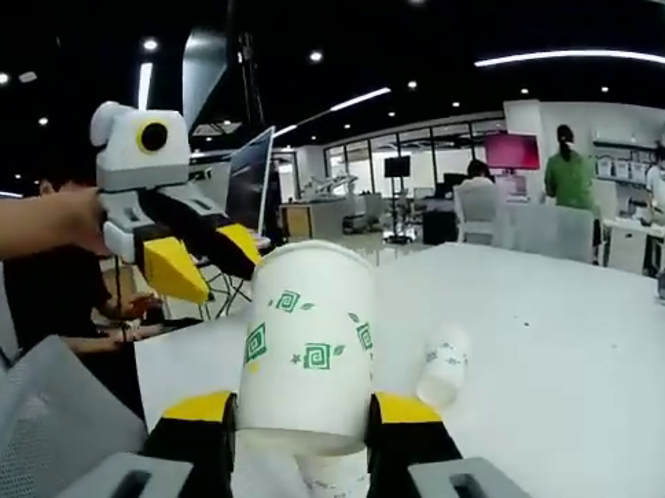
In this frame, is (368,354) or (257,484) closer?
(368,354)

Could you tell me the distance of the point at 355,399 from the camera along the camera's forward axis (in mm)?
93

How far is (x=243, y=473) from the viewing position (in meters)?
0.214

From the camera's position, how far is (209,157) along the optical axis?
18.158 ft

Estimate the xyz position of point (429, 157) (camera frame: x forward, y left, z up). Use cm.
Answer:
(517.6, -189.2, 175.8)

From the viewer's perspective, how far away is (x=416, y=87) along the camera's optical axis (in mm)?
3608

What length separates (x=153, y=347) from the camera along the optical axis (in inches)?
18.10

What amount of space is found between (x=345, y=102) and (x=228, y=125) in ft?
7.341

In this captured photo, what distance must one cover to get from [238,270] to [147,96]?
377.5cm

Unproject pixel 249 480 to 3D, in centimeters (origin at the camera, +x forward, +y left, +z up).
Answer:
(20.5, 7.3, -22.6)

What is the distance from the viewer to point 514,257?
2.996ft

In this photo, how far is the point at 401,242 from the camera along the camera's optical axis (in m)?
4.590

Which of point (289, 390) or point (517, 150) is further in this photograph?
point (517, 150)

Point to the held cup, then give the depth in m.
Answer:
[309, 345], 0.101 m

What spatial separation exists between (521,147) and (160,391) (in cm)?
310.7

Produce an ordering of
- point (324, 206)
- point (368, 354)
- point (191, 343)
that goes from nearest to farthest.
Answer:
point (368, 354)
point (191, 343)
point (324, 206)

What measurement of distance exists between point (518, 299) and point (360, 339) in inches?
24.94

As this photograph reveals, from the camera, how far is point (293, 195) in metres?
5.679
